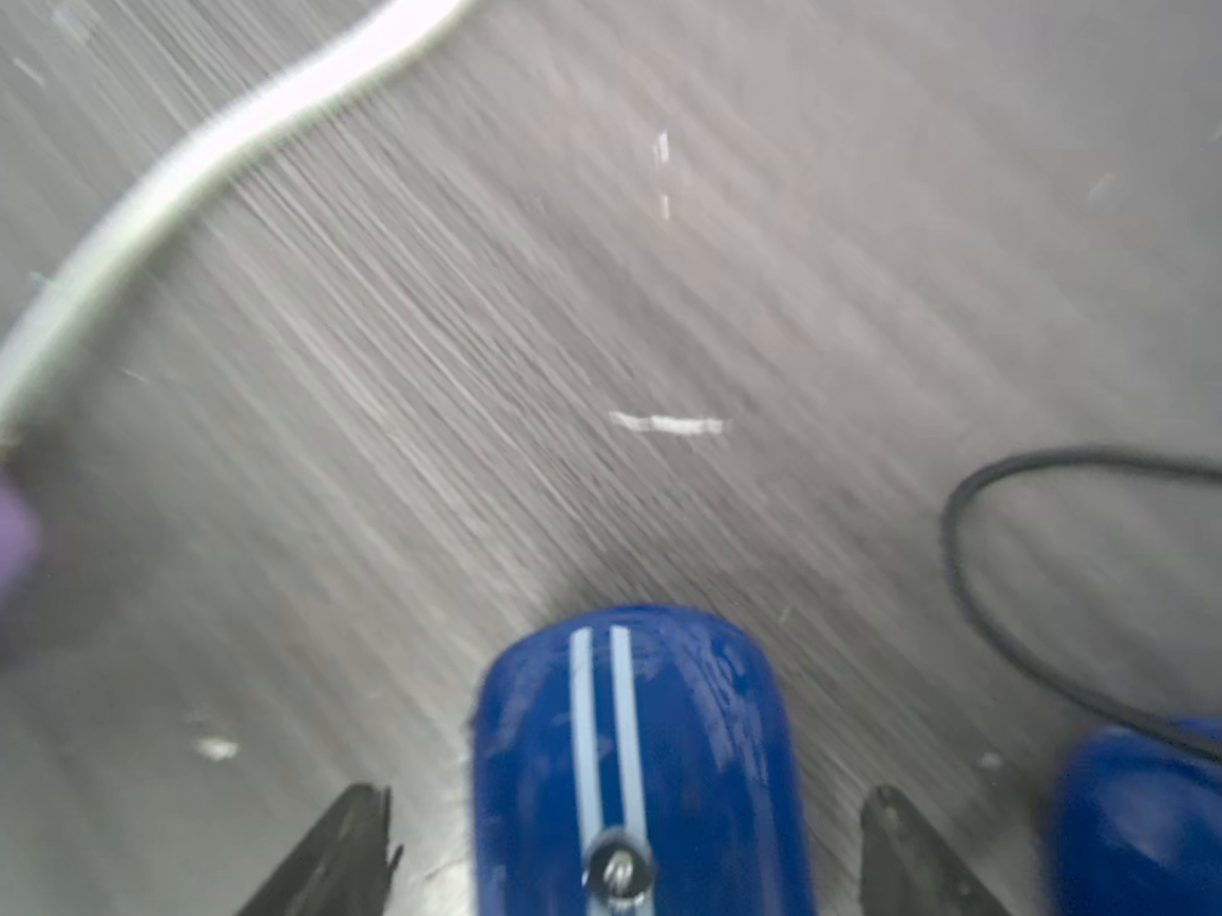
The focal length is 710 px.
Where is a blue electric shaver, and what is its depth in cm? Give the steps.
Pixel: (643, 741)
Opposite edges: (472, 832), (805, 822)
Size in the image = sqrt((805 - 472)^2 + (832 - 822)^2) = 333 px
Physical size ≈ 5.3 cm
Distance = focal length * physical size / size in the image = 710 * 5.3 / 333 = 11.3 cm
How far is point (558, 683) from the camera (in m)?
0.114
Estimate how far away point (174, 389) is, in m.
0.170
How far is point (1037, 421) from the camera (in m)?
0.140
